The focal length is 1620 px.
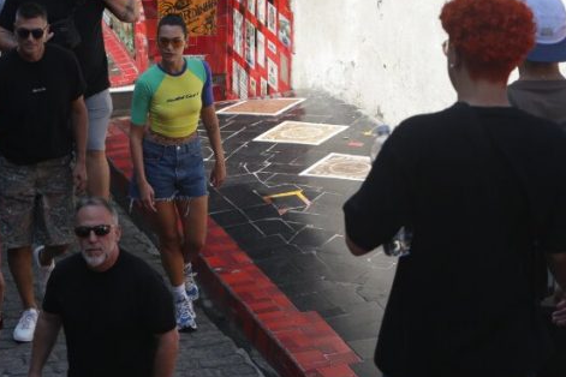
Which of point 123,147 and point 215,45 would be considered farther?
point 215,45

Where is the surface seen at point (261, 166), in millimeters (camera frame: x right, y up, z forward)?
(-139, 143, 10462)

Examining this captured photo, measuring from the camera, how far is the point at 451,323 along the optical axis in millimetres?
4481

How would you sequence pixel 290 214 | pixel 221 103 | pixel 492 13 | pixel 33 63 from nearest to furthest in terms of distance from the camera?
pixel 492 13, pixel 33 63, pixel 290 214, pixel 221 103

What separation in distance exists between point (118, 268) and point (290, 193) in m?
4.09

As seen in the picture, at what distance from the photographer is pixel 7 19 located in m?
8.81

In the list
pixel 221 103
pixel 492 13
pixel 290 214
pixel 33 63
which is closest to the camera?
pixel 492 13

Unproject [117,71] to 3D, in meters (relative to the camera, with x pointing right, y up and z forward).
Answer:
(-1.39, 0.98, 13.50)

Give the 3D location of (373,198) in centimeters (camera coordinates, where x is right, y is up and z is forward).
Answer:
(24, -3, 440)

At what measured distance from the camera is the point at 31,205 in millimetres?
8302

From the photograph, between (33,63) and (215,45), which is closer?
(33,63)

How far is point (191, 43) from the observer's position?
13.0 meters

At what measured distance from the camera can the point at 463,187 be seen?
4.39m

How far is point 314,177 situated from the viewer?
1022 centimetres

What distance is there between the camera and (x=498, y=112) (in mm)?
4410

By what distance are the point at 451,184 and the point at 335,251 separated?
483cm

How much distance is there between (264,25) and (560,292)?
8009 mm

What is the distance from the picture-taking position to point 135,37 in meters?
13.2

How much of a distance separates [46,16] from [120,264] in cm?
253

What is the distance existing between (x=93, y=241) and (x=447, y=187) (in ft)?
6.20

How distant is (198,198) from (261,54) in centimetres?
452

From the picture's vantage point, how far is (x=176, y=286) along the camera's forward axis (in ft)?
27.9

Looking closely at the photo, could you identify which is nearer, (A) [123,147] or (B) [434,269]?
(B) [434,269]
